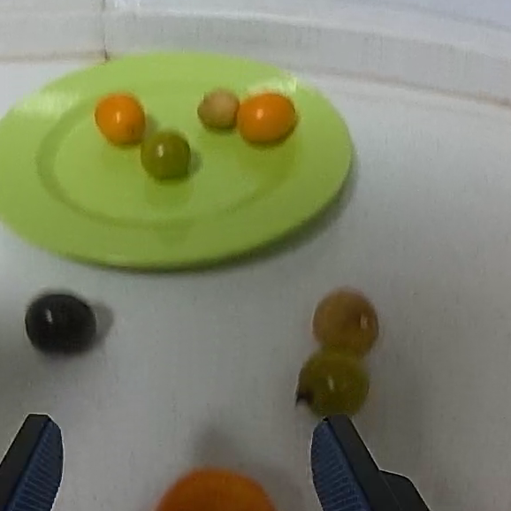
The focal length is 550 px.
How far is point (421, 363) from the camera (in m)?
0.223
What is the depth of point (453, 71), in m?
0.371
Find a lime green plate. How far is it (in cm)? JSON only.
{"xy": [82, 199], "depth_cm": 29.7}
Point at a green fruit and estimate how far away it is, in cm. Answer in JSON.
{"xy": [333, 382], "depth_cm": 19.4}
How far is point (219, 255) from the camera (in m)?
0.245
